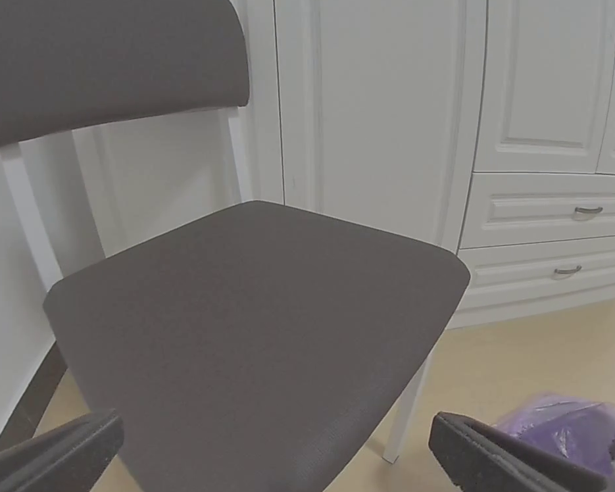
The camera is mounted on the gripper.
Question: camera to the spot at pixel column 17, row 62 distance pls
No need to be exact.
Answer: about 25 centimeters

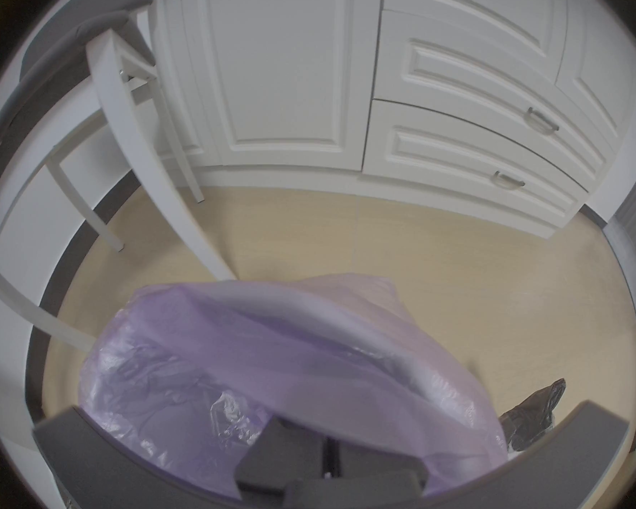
Question: camera to the spot at pixel column 224, row 209 distance pls
No need to be exact.
Answer: about 51 centimeters

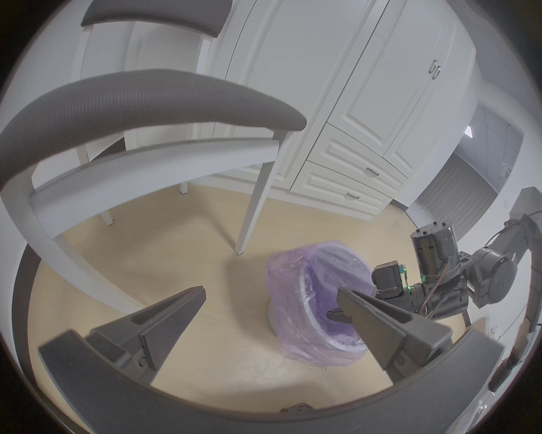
Question: camera to the spot at pixel column 160, row 182 distance pls
No need to be exact.
Answer: about 11 centimeters

